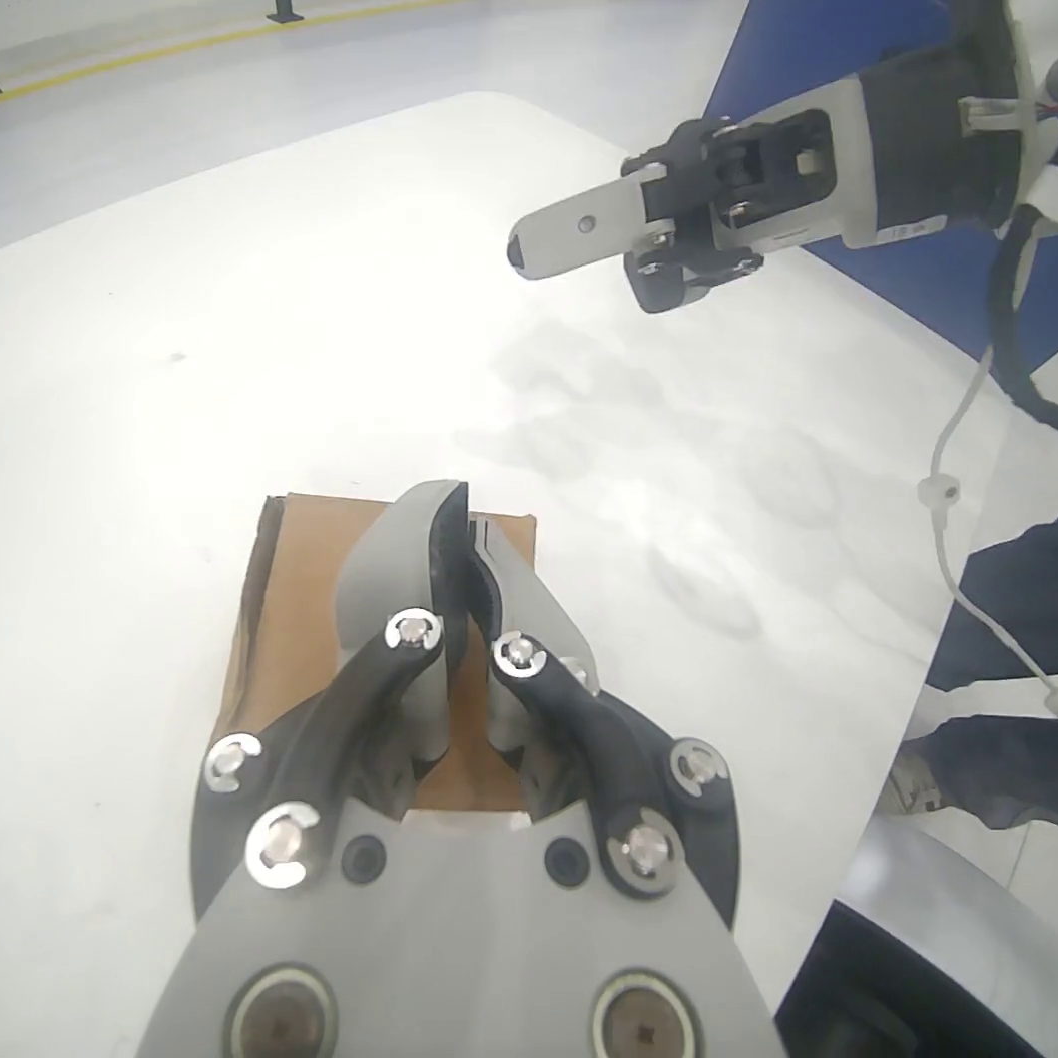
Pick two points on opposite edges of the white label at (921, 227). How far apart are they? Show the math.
Real span ≈ 2.1 cm
Edge pixels: (875, 239), (947, 221)
Span in pixels = √((947 − 875)² + (239 − 221)²) = 74 px
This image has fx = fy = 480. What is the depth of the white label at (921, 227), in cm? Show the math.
Distance from the camera = focal length × real span ÷ span in pixels = 480 × 2.1 ÷ 74 = 13.6 cm
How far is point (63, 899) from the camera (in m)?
0.156
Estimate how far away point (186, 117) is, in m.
1.753
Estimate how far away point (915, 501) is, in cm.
28.6
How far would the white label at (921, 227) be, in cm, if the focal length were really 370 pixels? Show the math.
Distance from the camera = focal length × real span ÷ span in pixels = 370 × 2.1 ÷ 74 = 10.5 cm
